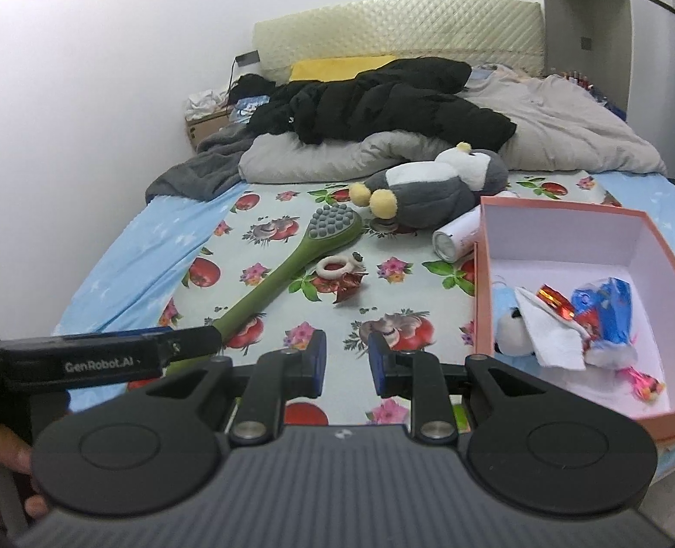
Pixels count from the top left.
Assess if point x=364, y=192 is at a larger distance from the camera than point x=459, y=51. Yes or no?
no

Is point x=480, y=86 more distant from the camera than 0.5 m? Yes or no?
yes

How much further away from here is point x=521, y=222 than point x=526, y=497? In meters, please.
Estimated 0.393 m.

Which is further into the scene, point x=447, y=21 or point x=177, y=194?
That would be point x=447, y=21.

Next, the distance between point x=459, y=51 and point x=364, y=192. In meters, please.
1.611 m

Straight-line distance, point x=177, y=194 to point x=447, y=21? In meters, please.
The distance is about 1.739 m.

